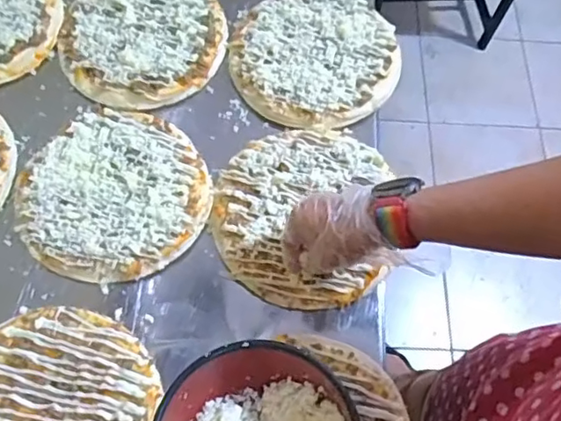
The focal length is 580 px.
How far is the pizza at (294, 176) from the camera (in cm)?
62.1
